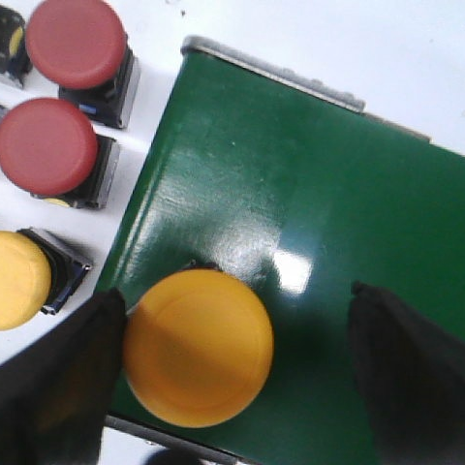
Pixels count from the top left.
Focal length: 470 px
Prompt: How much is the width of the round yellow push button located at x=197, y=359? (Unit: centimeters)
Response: 4.0 centimeters

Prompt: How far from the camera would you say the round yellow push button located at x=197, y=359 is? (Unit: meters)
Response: 0.123 meters

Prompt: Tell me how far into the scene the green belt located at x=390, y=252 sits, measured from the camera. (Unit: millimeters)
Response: 203 millimeters

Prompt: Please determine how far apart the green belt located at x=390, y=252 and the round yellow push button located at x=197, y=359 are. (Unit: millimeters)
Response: 113 millimeters

